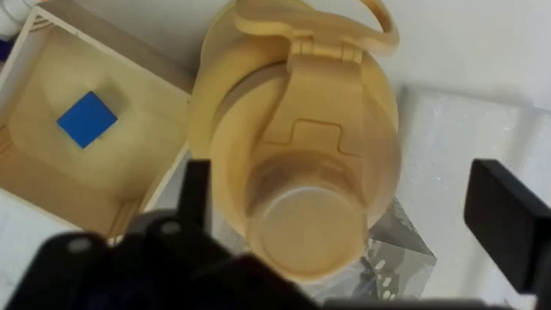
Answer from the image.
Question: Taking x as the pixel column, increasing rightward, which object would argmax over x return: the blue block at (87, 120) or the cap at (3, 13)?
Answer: The blue block.

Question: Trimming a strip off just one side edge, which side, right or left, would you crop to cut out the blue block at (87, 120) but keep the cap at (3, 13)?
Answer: Right.

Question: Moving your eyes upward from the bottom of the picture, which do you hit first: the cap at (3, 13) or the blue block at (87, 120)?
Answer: The blue block.

